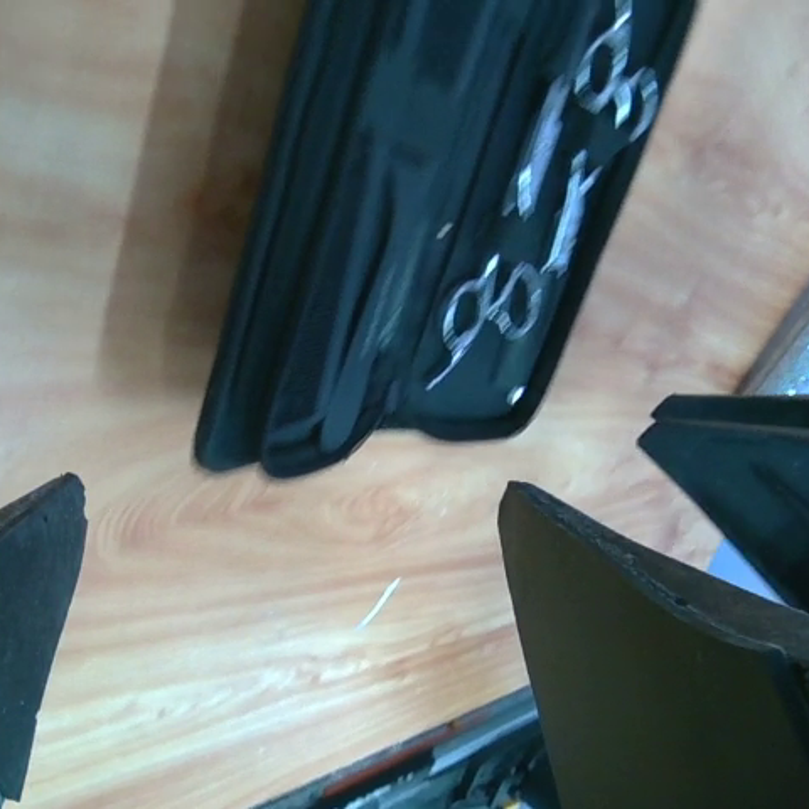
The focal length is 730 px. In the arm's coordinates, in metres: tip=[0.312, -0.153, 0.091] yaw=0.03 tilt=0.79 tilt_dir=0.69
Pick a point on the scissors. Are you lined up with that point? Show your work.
Scissors: pixel (481, 287)
Going straight down, the gripper lands at: (111, 372)
Offset right in the picture ≈ 0.148 m
Offset up in the picture ≈ 0.004 m
Picture right, in the arm's axes = (cos(yaw), sin(yaw)) = (cos(0.03), sin(0.03)) = (1.000, 0.030)
Picture up, in the arm's axes = (-sin(yaw), cos(yaw)) = (-0.030, 1.000)
Move = offset right × picture right + offset up × picture up = 0.148 × (1.000, 0.030) + 0.004 × (-0.030, 1.000) = (0.148, 0.008) m
Goal = tip + move = (0.312, -0.153) + (0.148, 0.008) = (0.460, -0.145) m
Distance to move = √(0.148² + 0.008²) = 0.148 m
Lined up (within 0.02 m)? 0.148 ≥ 0.02, so no
